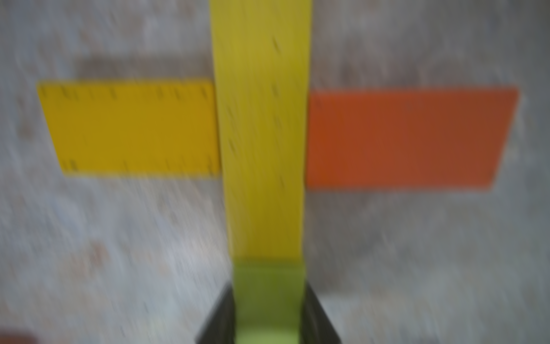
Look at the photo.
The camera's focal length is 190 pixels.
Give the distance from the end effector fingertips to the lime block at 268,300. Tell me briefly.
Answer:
roughly 1.8 centimetres
